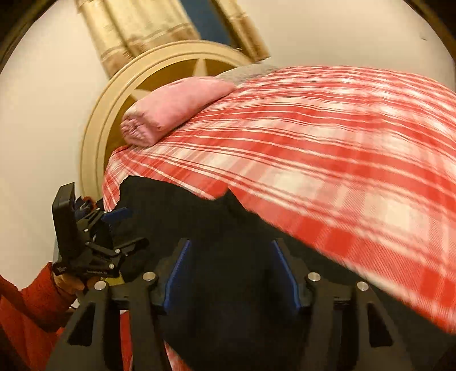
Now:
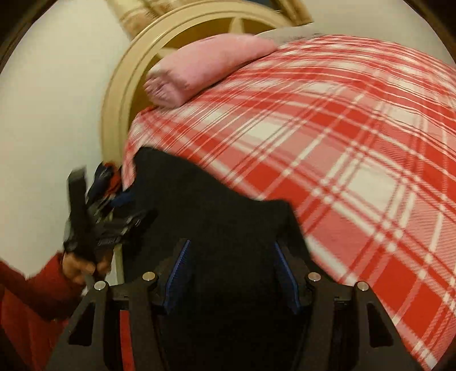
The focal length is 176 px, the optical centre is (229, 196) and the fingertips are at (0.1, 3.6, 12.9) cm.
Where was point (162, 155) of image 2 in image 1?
[148, 181]
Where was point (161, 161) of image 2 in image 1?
[148, 185]
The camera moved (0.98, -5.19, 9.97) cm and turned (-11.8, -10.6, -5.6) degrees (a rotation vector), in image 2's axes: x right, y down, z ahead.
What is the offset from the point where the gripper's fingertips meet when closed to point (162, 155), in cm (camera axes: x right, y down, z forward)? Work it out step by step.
Same point in image 1: (148, 181)
Lens distortion: too large to triangulate
Depth ≈ 26.4 cm
Right of the camera ≈ -10.7 cm
Down from the camera ≈ -6.6 cm
From the fingertips = (right, down, depth) - fingertips = (-10.7, -6.6, 26.4) - (0.1, 3.6, 12.9) = (-10.8, -10.2, 13.5) cm
Would the fingertips close on that exact spot? no
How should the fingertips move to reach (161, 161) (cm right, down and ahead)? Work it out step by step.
Same point in image 1: (148, 185)
Lens distortion: too large to triangulate
Depth ≈ 25.8 cm
Right of the camera ≈ -10.6 cm
Down from the camera ≈ -5.5 cm
From the fingertips = (right, down, depth) - fingertips = (-10.6, -5.5, 25.8) - (0.1, 3.6, 12.9) = (-10.7, -9.1, 12.9) cm
Would the fingertips close on that exact spot? no
